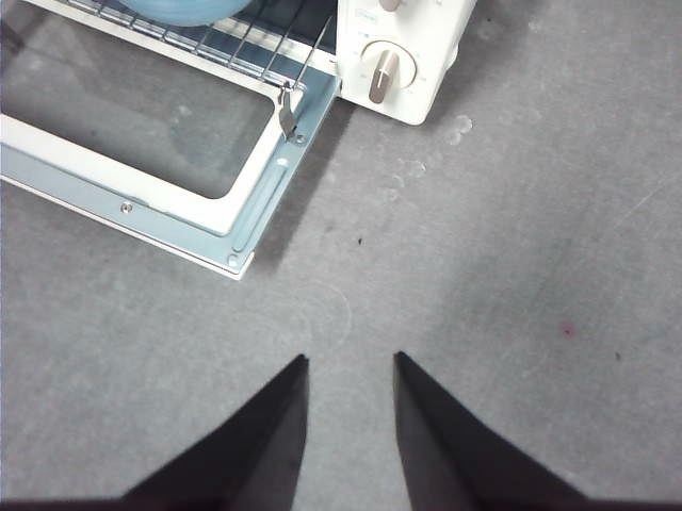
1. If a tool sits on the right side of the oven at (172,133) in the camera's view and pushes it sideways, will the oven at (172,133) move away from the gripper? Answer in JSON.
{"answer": "yes"}
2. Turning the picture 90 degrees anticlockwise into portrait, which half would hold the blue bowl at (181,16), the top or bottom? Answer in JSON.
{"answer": "bottom"}
